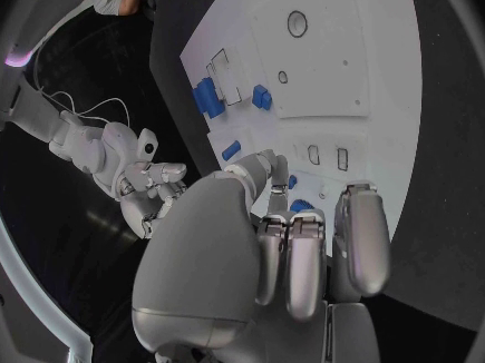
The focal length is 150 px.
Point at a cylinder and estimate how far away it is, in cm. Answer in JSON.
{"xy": [205, 98], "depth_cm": 24.0}
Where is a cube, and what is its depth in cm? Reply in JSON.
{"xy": [259, 100], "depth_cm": 18.3}
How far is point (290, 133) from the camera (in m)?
0.184
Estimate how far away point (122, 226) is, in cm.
88.6
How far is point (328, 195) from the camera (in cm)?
19.1
